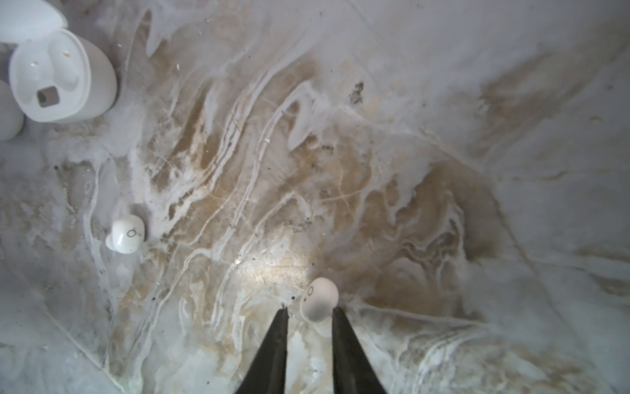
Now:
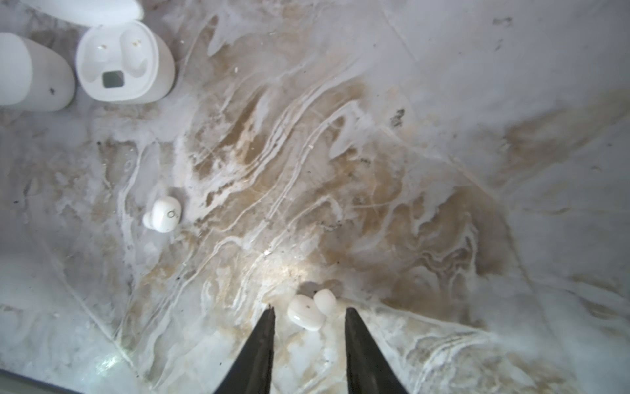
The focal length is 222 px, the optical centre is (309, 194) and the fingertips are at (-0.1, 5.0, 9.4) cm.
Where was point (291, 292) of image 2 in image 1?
[268, 301]
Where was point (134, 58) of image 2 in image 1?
[68, 71]
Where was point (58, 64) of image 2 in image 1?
[4, 90]
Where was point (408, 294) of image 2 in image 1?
[392, 290]
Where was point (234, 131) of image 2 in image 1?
[185, 135]
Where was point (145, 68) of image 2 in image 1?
[78, 80]
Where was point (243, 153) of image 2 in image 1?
[199, 157]
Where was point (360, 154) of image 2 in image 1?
[320, 141]
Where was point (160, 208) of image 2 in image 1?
[118, 228]
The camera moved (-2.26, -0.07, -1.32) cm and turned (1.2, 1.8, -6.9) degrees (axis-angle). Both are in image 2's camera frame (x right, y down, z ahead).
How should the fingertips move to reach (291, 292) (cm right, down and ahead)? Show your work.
Match in image 1: (268, 301)
Lens distortion: small
Without the rotation = (268, 301) rotated by (-1.2, -1.8, 6.9) degrees = (247, 301)
Disparity in x = 247 - 291 = -44 px
Pixels from centre = 247 - 309 = -62 px
Depth = (focal length * move right - pixels from centre * move ahead) / disparity = (222 * (-2.26) - (-62) * (-1.32)) / (-44) = (-501.72 - 81.84) / (-44) = -583.56 / (-44) = 13.3 cm
Right of the camera ~ -1.1 cm
Down from the camera ~ 5.5 cm
From the fingertips = (right, down, depth) - fingertips = (-1.1, 5.5, 13.3) - (-0.1, 5.0, 9.4) = (-1.0, 0.5, 3.9) cm
Between the fingers? no
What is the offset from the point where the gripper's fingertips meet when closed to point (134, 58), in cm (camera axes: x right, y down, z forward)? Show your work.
Match in image 1: (68, 71)
Lens distortion: small
Without the rotation = (68, 71) rotated by (-1.2, -1.8, 6.9) degrees = (72, 44)
Disparity in x = 72 - 134 = -62 px
Pixels from centre = 72 - 309 = -237 px
Depth = (focal length * move right - pixels from centre * move ahead) / disparity = (222 * (-2.26) - (-237) * (-1.32)) / (-62) = (-501.72 - 312.84) / (-62) = -814.56 / (-62) = 13.1 cm
Right of the camera ~ -10.4 cm
Down from the camera ~ -7.5 cm
From the fingertips = (right, down, depth) - fingertips = (-10.4, -7.5, 13.1) - (-0.1, 5.0, 9.4) = (-10.3, -12.5, 3.7) cm
Between the fingers? no
